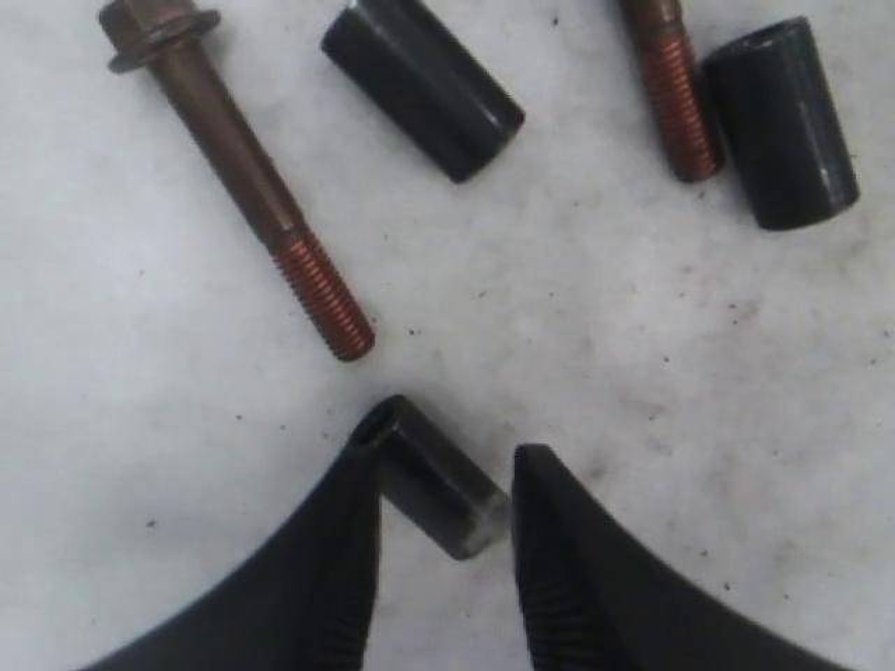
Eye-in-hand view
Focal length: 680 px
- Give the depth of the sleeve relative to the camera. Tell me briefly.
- The z-distance from the camera to the sleeve is 5.4 inches.
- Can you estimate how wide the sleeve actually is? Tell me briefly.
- From the image, the width of the sleeve is estimated at 0.7 inches.
